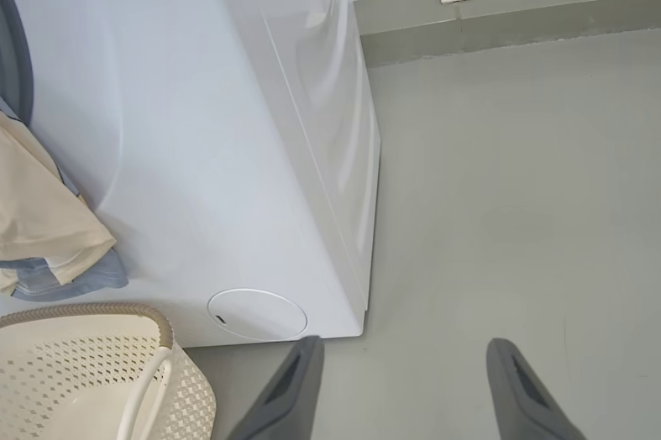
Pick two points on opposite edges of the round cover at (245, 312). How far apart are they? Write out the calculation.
Actual size: about 10.5 cm
Opposite edges: (206, 305), (305, 325)
Apparent size = sqrt((305 - 206)^2 + (325 - 305)^2) = 101 px
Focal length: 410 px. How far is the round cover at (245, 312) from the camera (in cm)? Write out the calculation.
Distance = focal length * actual size / apparent size = 410 * 10.5 / 101 = 42.6 cm
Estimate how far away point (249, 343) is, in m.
0.50
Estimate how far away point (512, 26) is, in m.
0.83
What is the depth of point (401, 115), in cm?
78.1
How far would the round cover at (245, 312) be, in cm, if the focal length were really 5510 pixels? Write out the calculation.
Distance = focal length * actual size / apparent size = 5510 * 10.5 / 101 = 572.8 cm
